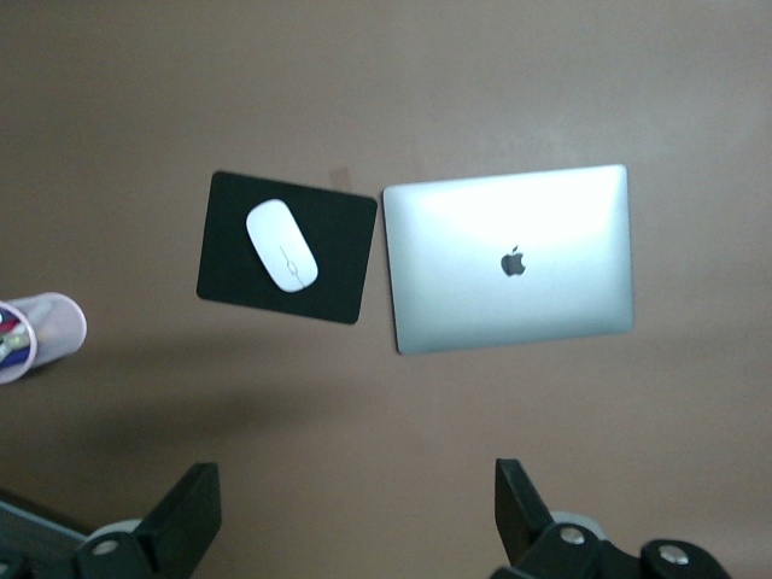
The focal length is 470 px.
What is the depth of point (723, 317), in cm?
60.2
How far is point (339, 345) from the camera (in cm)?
59.7
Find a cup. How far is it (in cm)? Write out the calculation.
Pixel: (50, 331)
Opposite edges: (32, 297), (45, 363)
Span in the image = sqrt((45 - 32)^2 + (363 - 297)^2) = 67 px
True span: about 8.0 cm
Distance = focal length * true span / span in the image = 470 * 8.0 / 67 = 56.1 cm
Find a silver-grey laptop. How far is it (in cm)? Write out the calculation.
Pixel: (504, 259)
Opposite edges: (389, 271), (630, 248)
Span in the image = sqrt((630 - 389)^2 + (271 - 248)^2) = 242 px
True span: about 30.3 cm
Distance = focal length * true span / span in the image = 470 * 30.3 / 242 = 58.8 cm
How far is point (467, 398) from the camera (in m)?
0.607
